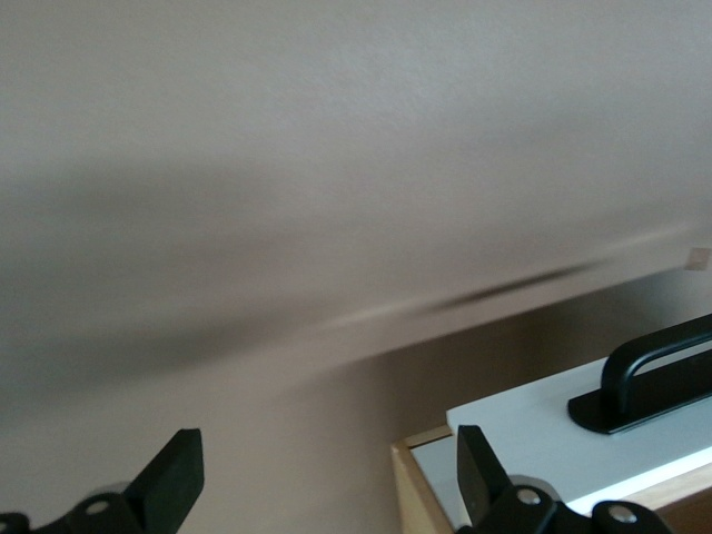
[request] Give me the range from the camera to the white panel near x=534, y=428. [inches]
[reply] 9.1
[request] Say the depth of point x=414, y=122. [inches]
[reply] 11.9
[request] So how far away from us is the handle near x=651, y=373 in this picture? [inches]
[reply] 9.7
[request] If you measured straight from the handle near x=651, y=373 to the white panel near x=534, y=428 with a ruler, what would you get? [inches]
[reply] 3.1
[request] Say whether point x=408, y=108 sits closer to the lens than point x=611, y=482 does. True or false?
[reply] False
